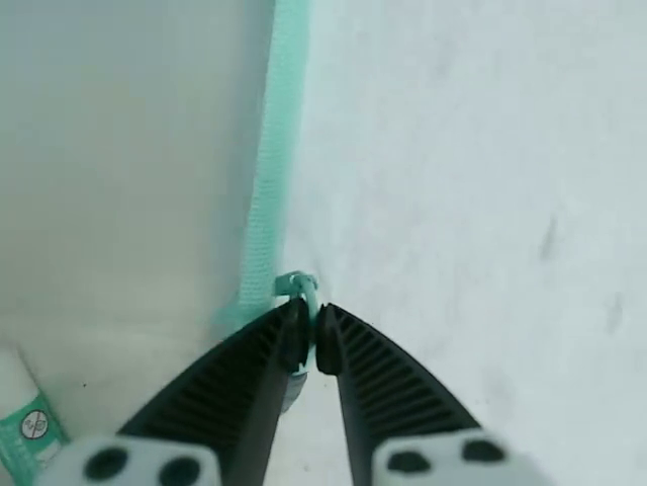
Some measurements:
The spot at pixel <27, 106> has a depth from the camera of 6.0 in.
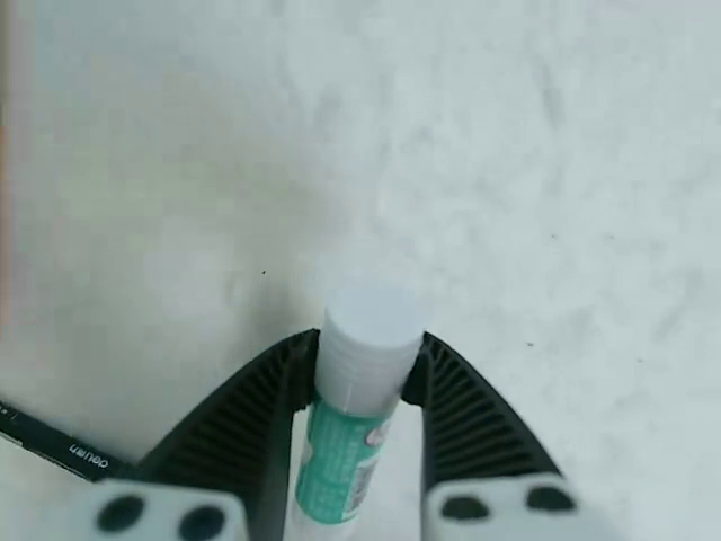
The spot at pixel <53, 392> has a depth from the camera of 7.9 in.
